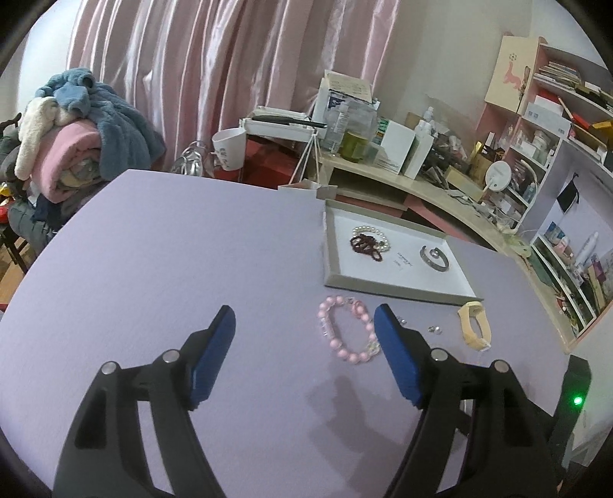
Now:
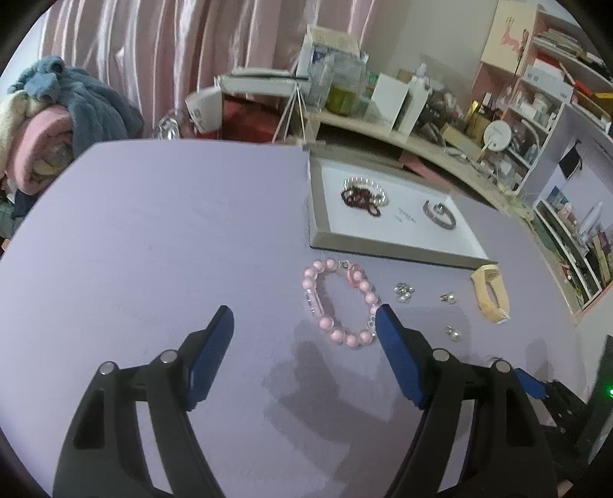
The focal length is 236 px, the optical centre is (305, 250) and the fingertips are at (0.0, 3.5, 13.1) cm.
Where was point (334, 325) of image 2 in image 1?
[341, 345]
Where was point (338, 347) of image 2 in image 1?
[343, 363]
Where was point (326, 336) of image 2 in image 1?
[334, 354]
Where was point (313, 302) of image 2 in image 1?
[326, 327]
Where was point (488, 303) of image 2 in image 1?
[470, 334]
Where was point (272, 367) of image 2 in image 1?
[282, 382]
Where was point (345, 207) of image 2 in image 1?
[352, 253]
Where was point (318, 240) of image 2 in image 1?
[331, 281]
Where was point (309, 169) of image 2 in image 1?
[324, 218]
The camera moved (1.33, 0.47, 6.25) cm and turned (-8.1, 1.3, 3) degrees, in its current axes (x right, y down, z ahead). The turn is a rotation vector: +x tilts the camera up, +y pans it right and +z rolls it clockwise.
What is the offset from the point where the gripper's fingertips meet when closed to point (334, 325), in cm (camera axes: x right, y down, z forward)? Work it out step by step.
Same point in image 1: (341, 345)
Lens distortion: too large to triangulate
Depth ≈ 18.4 cm
Right of the camera ≈ 2.3 cm
Down from the camera ≈ 6.1 cm
From the fingertips = (right, down, depth) - fingertips = (2.3, 6.1, 18.4) - (0.0, 3.5, 13.1) = (2.3, 2.6, 5.3) cm
Would closing now pinch that exact spot? no
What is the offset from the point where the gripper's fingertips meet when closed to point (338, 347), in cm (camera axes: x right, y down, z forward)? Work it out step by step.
Same point in image 1: (343, 363)
Lens distortion: too large to triangulate
Depth ≈ 17.7 cm
Right of the camera ≈ 2.6 cm
Down from the camera ≈ 7.8 cm
From the fingertips = (right, down, depth) - fingertips = (2.6, 7.8, 17.7) - (0.0, 3.5, 13.1) = (2.6, 4.3, 4.6) cm
Would closing now pinch that exact spot? no
